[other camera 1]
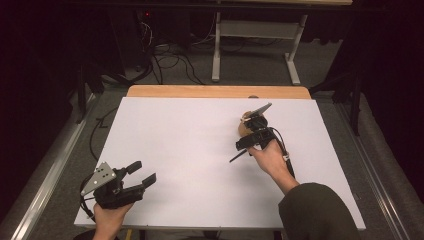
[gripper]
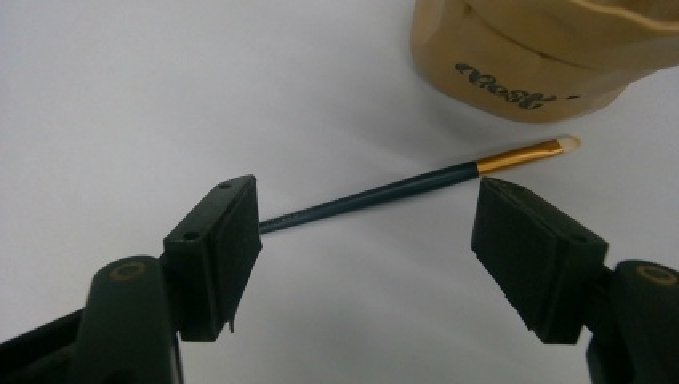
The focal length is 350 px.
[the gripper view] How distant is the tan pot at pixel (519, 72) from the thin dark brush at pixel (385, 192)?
Approx. 68 millimeters.
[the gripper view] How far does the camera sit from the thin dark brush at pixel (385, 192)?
Approx. 151 millimeters.
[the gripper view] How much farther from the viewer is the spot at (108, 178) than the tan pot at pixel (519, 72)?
Approx. 66 millimeters.
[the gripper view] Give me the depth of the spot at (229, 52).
Approx. 169 millimeters.
